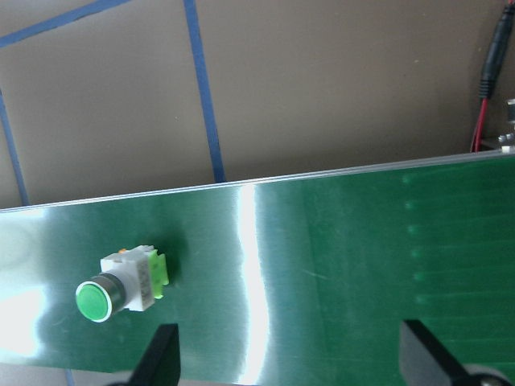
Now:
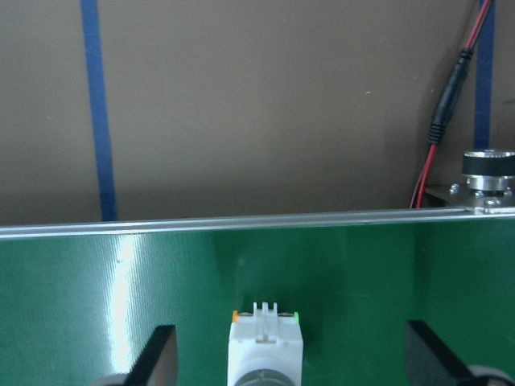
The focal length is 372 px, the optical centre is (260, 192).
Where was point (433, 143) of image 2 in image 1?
[484, 98]
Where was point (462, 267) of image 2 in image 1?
[492, 200]
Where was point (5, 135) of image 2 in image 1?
[150, 133]
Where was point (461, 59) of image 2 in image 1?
[504, 16]
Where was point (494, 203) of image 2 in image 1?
out of view
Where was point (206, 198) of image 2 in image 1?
[287, 166]
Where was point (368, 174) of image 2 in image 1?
[423, 133]
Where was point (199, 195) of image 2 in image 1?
[282, 163]
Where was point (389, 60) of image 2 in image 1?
[434, 30]
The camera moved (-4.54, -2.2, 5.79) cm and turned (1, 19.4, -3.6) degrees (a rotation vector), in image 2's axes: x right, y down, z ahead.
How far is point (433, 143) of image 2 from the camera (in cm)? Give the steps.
Match in image 1: (484, 98)
Lens distortion: small
With the camera's turn undone = (484, 98) rotated by (-1, -19.4, 3.6) degrees = (341, 125)
Shift in x = 341 - 433 = -92 px
Pixels from centre = 341 - 260 = 81 px
Depth = (focal length × move right - pixels from centre × move ahead) / shift = (372 × (-4.54) - 81 × 5.79) / (-92) = (-1688.88 - 468.99) / (-92) = -2157.87 / (-92) = 23.5 cm
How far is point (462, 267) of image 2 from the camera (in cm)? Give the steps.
Match in image 1: (492, 200)
Lens distortion: small
With the camera's turn undone = (492, 200) rotated by (-1, -19.4, 3.6) degrees = (342, 214)
Shift in x = 342 - 462 = -120 px
Pixels from centre = 342 - 260 = 82 px
Depth = (focal length × move right - pixels from centre × move ahead) / shift = (372 × (-4.54) - 82 × 5.79) / (-120) = (-1688.88 - 474.78) / (-120) = -2163.66 / (-120) = 18.0 cm
